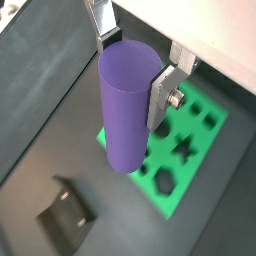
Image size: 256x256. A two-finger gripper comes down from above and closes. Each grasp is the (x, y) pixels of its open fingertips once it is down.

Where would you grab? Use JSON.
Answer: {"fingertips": [[73, 208], [82, 191]]}

